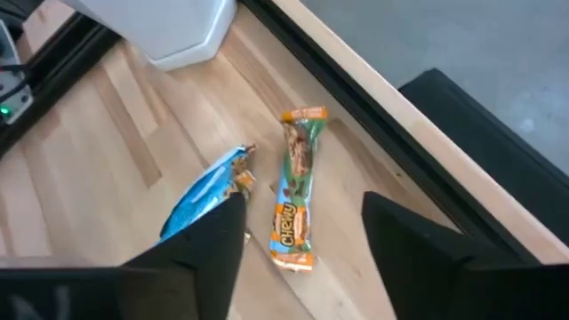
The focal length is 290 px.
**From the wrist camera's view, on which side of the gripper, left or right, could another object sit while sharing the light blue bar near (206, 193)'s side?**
left

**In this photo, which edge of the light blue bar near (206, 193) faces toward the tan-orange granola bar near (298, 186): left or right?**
right

